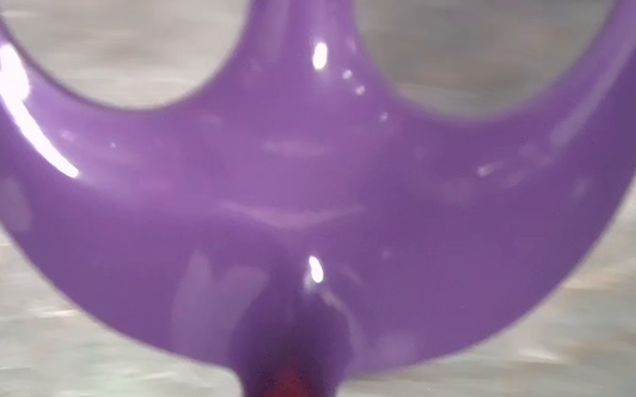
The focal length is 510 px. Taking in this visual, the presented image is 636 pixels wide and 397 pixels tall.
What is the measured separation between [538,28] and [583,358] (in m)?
0.087

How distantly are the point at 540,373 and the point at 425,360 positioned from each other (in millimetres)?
31

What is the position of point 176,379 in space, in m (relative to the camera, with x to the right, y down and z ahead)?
(-0.057, 0.066, 0.206)

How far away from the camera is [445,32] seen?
0.111 m

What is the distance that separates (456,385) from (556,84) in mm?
94

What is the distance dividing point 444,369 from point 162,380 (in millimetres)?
113

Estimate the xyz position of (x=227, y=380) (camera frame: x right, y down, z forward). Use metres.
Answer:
(-0.035, 0.063, 0.197)

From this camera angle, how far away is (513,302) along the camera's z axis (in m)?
0.143

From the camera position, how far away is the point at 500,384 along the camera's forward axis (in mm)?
161

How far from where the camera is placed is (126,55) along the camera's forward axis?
0.133 m

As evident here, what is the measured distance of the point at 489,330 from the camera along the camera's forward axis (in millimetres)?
150

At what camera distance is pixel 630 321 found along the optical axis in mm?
138

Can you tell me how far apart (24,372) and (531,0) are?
25.3 cm

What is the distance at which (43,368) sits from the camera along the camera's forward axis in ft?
0.759

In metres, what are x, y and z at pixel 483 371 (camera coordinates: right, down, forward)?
(0.048, 0.047, 0.160)

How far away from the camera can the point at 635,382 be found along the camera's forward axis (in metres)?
0.148

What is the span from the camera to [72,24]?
13.2cm

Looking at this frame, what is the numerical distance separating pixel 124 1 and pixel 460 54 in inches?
3.28
